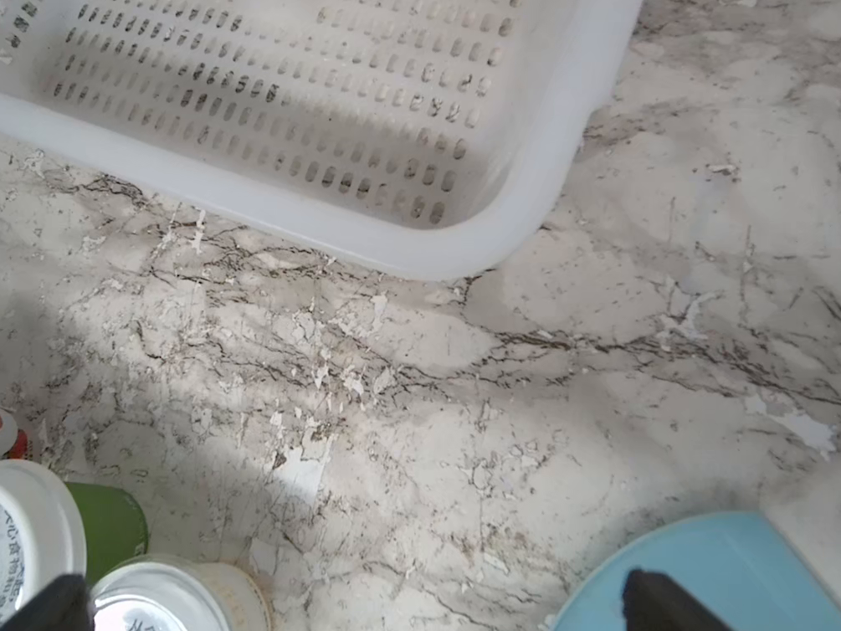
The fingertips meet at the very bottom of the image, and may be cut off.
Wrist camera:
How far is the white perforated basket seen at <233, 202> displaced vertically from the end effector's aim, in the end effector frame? Up: 0.033m
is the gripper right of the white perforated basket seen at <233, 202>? Yes
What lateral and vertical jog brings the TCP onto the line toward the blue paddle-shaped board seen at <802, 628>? Right: 0.161m and down: 0.101m
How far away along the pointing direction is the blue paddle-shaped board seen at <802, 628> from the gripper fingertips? About 0.068m
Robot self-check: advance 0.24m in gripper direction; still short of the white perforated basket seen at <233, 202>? No
